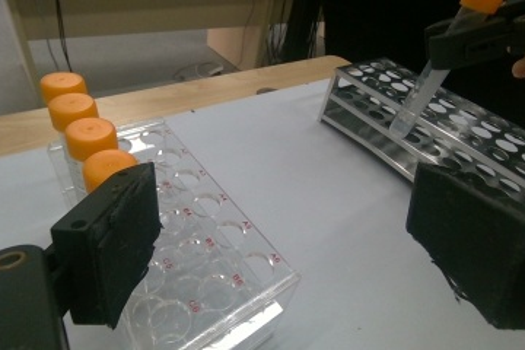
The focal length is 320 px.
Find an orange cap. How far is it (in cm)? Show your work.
Position in the image: (108, 161)
Endpoints: (84, 177), (126, 152)
Apparent size = sqrt((126 - 84)^2 + (177 - 152)^2) = 49 px
Physical size: about 1.8 cm
Distance from the camera = focal length * physical size / apparent size = 320 * 1.8 / 49 = 11.8 cm
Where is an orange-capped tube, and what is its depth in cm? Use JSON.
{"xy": [60, 83], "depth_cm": 16.0}
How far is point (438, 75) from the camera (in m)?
0.22
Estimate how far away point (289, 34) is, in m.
1.48
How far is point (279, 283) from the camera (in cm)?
15.4
